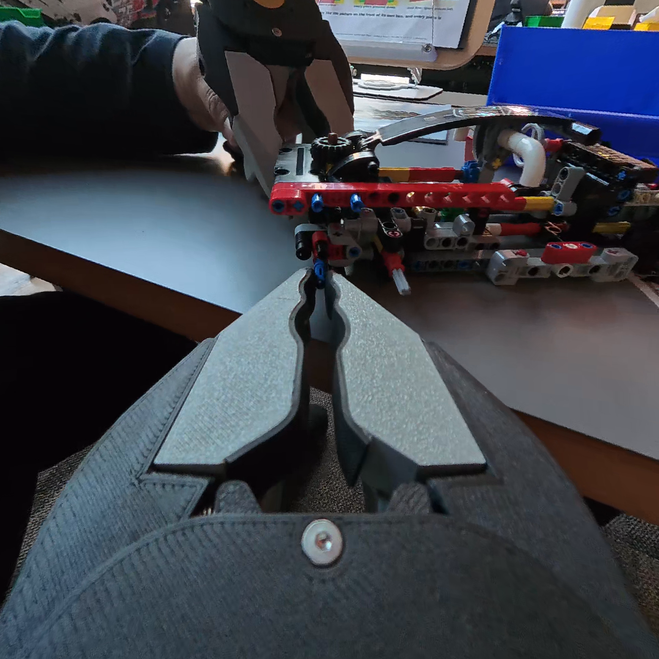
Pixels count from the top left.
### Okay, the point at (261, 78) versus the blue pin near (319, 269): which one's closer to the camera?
the blue pin near (319, 269)

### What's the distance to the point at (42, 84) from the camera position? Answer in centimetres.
24.1 centimetres

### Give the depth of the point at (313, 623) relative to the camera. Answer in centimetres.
4.5 centimetres

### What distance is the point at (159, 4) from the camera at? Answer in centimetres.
66.1 centimetres

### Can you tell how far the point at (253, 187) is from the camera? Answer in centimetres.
25.7 centimetres

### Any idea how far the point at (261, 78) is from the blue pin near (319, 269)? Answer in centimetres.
14.3 centimetres

